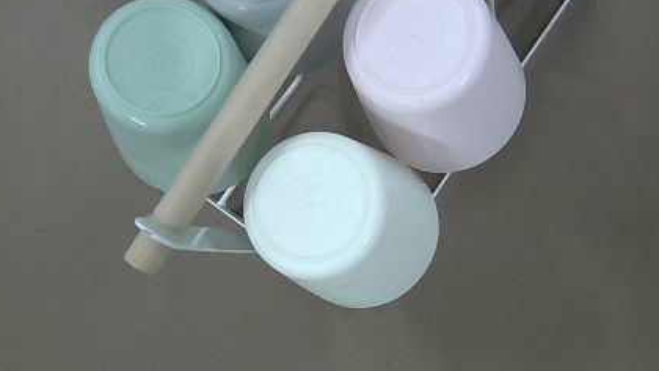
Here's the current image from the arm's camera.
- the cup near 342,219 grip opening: 6cm
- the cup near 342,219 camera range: 27cm
